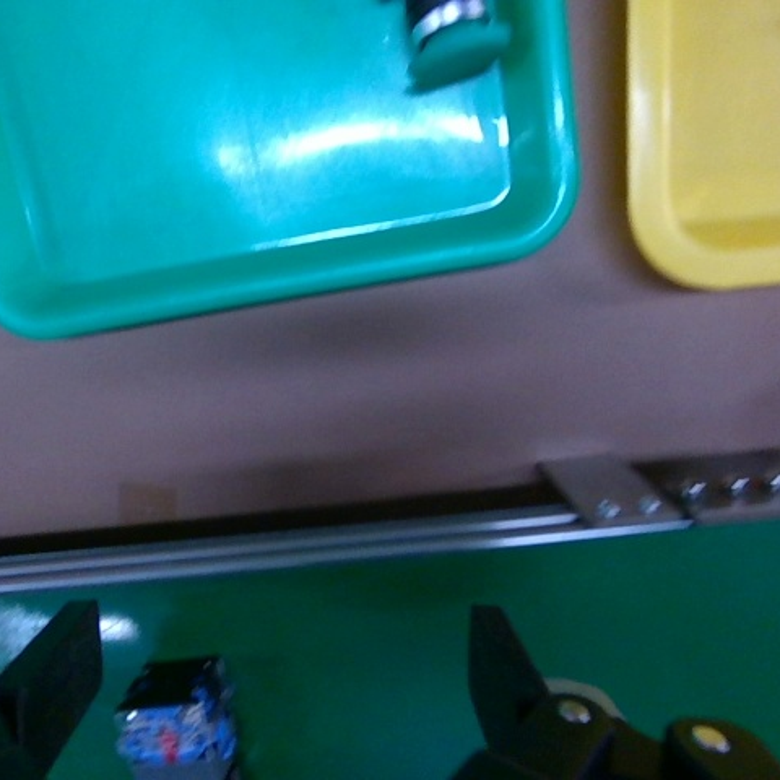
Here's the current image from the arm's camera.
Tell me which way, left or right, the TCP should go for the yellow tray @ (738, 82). right
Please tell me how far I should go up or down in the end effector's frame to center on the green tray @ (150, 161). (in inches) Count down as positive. -5.8
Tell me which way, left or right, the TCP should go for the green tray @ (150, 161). left
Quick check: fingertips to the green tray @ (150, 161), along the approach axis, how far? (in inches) 4.9
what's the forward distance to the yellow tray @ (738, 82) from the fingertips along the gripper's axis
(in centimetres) 10.0
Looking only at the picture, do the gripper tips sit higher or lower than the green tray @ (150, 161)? lower
